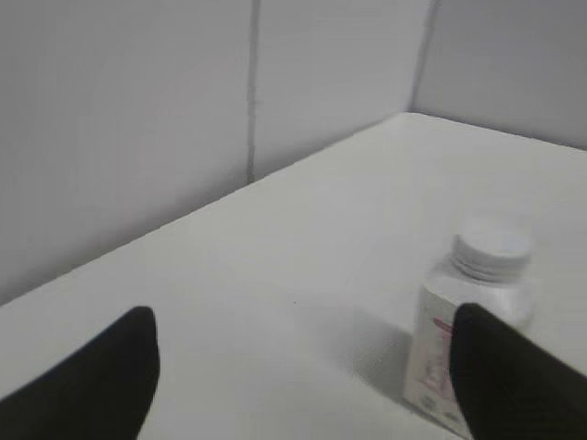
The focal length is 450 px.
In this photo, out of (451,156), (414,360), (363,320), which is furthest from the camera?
(451,156)

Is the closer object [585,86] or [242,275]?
[242,275]

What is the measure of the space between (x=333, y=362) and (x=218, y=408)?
2.98 inches

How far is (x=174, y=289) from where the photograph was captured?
0.338 metres

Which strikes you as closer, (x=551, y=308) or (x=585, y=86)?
(x=551, y=308)

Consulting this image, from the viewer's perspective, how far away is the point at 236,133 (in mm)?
523

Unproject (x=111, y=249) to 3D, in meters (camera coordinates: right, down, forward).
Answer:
(-0.173, 0.028, 0.437)

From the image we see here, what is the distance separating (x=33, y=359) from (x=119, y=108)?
0.219m

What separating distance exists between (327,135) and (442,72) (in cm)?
27.4

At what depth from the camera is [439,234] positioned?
45.3 cm

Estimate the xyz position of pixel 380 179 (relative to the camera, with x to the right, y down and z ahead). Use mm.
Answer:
(107, -50, 559)

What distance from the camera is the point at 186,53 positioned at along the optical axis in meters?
0.434

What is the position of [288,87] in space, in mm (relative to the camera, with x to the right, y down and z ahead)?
(-6, -164, 558)

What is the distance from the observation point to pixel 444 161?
616 millimetres

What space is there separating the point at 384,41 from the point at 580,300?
473 mm

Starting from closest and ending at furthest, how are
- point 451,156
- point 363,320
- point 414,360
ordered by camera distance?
1. point 414,360
2. point 363,320
3. point 451,156

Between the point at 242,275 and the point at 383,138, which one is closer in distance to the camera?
the point at 242,275

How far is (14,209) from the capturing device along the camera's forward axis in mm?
365

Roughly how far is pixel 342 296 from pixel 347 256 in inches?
2.26

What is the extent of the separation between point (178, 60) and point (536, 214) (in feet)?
1.327

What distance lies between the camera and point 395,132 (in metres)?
0.706

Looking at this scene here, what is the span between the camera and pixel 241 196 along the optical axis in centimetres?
46.2

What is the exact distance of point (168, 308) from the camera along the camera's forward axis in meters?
0.321
